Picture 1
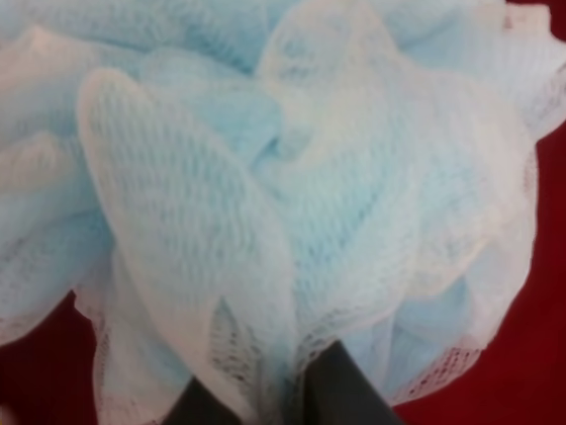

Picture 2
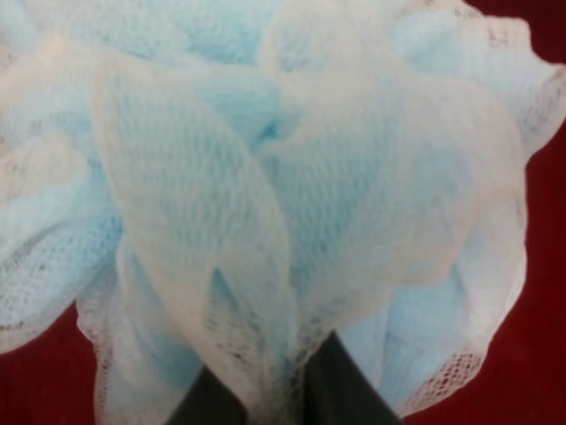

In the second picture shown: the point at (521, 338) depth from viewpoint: 29.8 centimetres
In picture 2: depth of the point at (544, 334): 29.8 centimetres
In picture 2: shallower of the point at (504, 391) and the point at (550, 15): The point at (504, 391)
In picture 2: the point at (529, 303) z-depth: 30.7 centimetres
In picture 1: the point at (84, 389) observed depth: 24.2 centimetres
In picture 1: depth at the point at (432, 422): 23.8 centimetres
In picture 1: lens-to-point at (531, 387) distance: 24.0 centimetres
